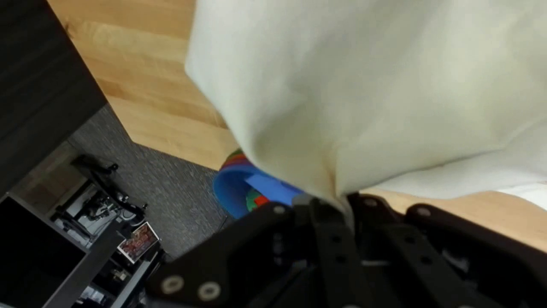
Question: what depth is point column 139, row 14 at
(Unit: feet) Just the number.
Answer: 0.9

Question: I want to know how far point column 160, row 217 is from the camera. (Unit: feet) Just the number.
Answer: 15.1

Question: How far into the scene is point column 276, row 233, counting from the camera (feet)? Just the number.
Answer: 0.4

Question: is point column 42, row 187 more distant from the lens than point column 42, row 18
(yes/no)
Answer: Yes

